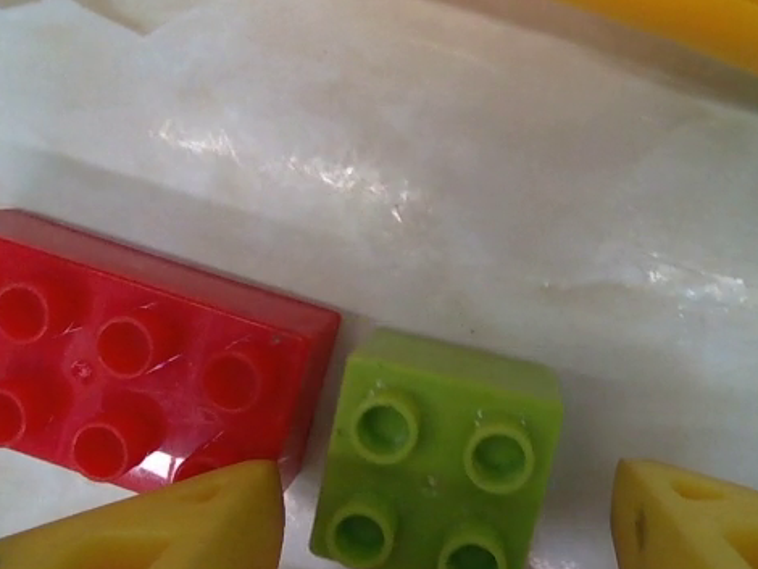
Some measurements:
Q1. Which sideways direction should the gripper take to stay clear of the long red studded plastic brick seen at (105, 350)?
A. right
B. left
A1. A.

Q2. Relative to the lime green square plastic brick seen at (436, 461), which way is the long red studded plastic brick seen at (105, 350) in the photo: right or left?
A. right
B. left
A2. B.

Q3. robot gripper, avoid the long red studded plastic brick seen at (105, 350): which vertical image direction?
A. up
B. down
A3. B.

